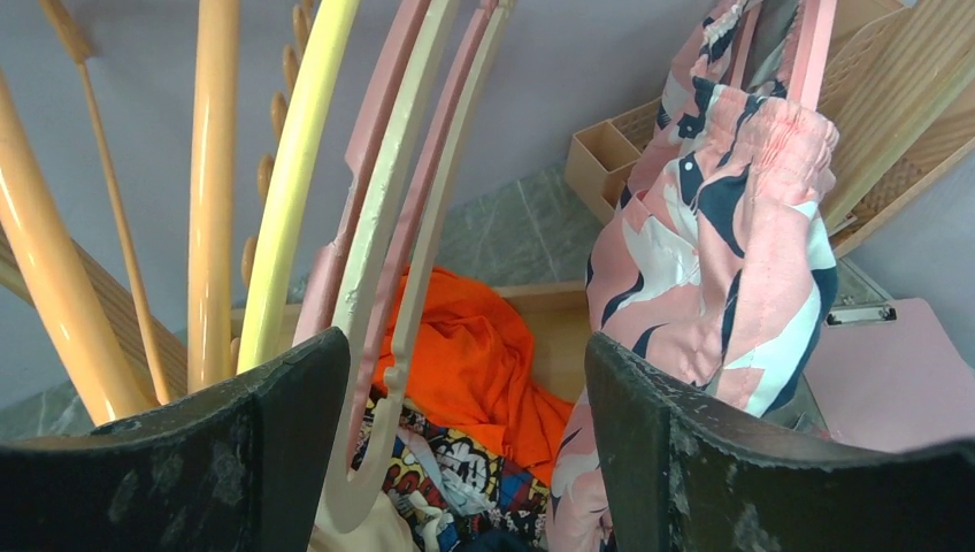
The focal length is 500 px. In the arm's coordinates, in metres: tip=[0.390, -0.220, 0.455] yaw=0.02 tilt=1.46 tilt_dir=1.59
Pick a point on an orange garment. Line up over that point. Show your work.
Orange garment: at (471, 390)
Spot straight below the gripper: (462, 515)
Error right in the image ≈ 0.005 m
Error up in the image ≈ 0.118 m
Image right, in the arm's axes = (cos(yaw), sin(yaw)) = (cos(0.02), sin(0.02)) = (1.000, 0.020)
Image up, in the arm's axes = (-sin(yaw), cos(yaw)) = (-0.020, 1.000)
Move = error right · image right + error up · image up = 0.005 · (1.000, 0.020) + 0.118 · (-0.020, 1.000) = (0.003, 0.118) m
Target = tip + move = (0.390, -0.220) + (0.003, 0.118) = (0.393, -0.102) m
Length of the move = √(0.003² + 0.118²) = 0.118 m
Already lined up (within 0.02 m)? 0.118 ≥ 0.02, so no
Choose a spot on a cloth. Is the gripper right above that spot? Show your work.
Cloth: at (712, 270)
Spot straight below the gripper: (462, 515)
Error right in the image ≈ 0.090 m
Error up in the image ≈ 0.037 m
Image right, in the arm's axes = (cos(yaw), sin(yaw)) = (cos(0.02), sin(0.02)) = (1.000, 0.020)
Image up, in the arm's axes = (-sin(yaw), cos(yaw)) = (-0.020, 1.000)
Move = error right · image right + error up · image up = 0.090 · (1.000, 0.020) + 0.037 · (-0.020, 1.000) = (0.089, 0.039) m
Target = tip + move = (0.390, -0.220) + (0.089, 0.039) = (0.479, -0.181) m
Length of the move = √(0.089² + 0.039²) = 0.097 m
Lined up (within 0.02 m)? 0.097 ≥ 0.02, so no
